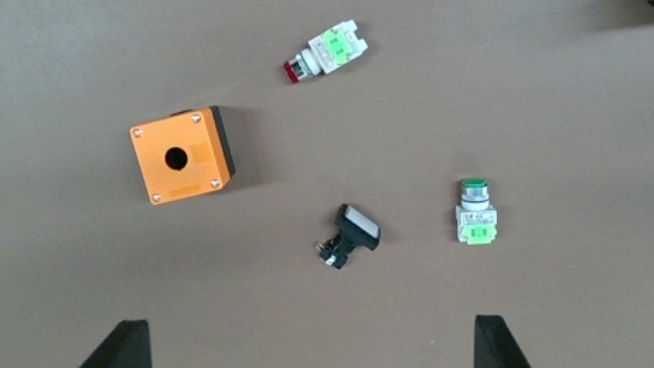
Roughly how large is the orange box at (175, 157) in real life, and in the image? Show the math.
Physical size: about 8.5 cm
Edge pixels: (140, 167), (227, 143)
Size in pixels = sqrt((227 - 140)^2 + (167 - 143)^2) = 90 px
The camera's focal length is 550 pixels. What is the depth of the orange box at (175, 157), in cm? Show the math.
Distance from the camera = focal length * physical size / size in pixels = 550 * 8.5 / 90 = 51.9 cm
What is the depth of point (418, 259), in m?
0.593
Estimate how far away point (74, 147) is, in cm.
57.4
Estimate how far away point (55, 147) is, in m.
0.574
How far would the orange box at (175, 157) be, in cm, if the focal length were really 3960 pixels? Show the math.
Distance from the camera = focal length * physical size / size in pixels = 3960 * 8.5 / 90 = 374.0 cm
